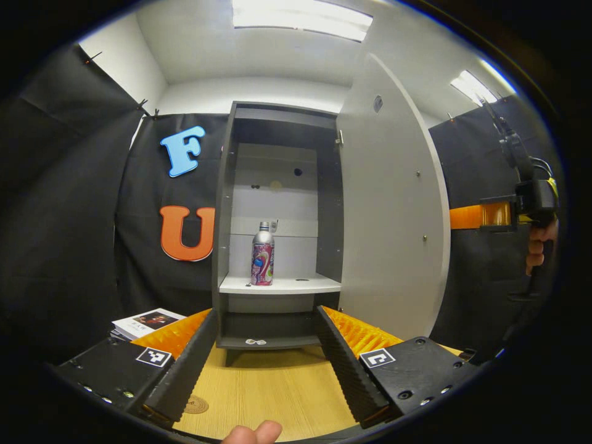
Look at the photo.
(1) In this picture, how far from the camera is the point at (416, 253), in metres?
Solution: 0.29 m.
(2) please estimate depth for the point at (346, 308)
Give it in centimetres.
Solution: 48 cm.
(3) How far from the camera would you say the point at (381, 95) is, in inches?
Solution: 13 in.
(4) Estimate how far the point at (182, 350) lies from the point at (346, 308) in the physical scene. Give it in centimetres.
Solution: 49 cm.
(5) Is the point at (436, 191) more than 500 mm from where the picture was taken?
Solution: No.
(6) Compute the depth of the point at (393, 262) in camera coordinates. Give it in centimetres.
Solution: 34 cm.
